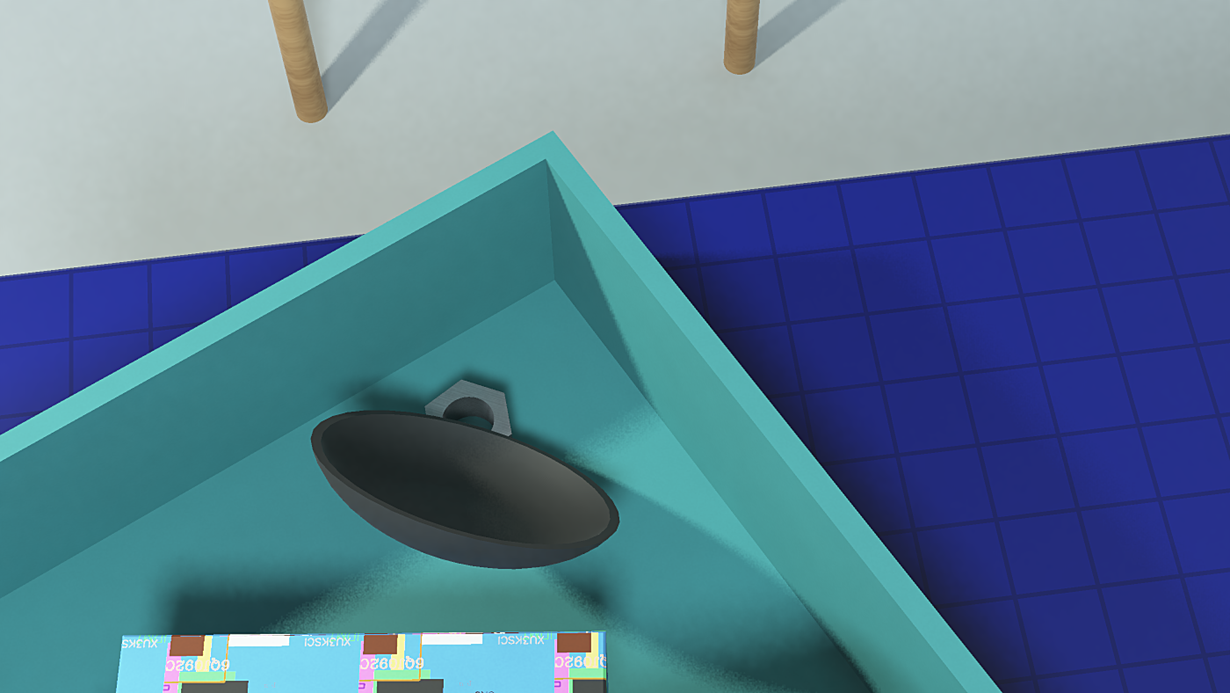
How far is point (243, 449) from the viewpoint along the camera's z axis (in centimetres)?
65.2

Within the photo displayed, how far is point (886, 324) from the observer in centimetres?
68.1

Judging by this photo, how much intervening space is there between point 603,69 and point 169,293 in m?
1.15

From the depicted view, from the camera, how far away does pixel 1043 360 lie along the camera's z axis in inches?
26.54

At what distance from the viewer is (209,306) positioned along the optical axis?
688mm

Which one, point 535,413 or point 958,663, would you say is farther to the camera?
point 535,413

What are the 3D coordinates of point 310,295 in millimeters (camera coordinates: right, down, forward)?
(-90, -15, 606)

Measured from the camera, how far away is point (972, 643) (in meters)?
0.63

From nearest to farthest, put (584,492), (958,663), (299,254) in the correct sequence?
1. (958,663)
2. (584,492)
3. (299,254)

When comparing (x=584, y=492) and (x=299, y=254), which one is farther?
(x=299, y=254)

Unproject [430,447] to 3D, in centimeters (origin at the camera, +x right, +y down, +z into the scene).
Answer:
(-5.7, 3.1, 63.5)

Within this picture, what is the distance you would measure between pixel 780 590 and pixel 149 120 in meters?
1.28

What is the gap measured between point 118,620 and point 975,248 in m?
0.31

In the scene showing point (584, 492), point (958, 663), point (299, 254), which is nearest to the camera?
point (958, 663)

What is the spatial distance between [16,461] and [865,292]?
281 millimetres

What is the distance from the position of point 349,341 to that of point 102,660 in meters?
0.12

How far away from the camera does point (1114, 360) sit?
67.4cm

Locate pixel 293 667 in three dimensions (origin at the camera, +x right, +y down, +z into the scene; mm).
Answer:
(-90, 89, 568)

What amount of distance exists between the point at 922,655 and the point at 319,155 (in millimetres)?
1285

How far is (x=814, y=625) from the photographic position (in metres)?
0.63

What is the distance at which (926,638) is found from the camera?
1.797 ft

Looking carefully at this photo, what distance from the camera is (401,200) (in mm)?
1747
